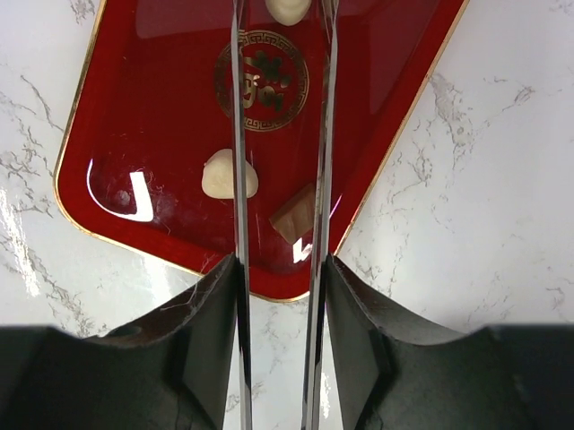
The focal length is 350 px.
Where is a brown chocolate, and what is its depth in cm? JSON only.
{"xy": [291, 221], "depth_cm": 21.1}
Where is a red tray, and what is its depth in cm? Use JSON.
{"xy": [150, 120], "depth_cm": 20.5}
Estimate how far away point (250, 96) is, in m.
0.203
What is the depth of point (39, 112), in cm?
20.2
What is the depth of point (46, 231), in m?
0.223
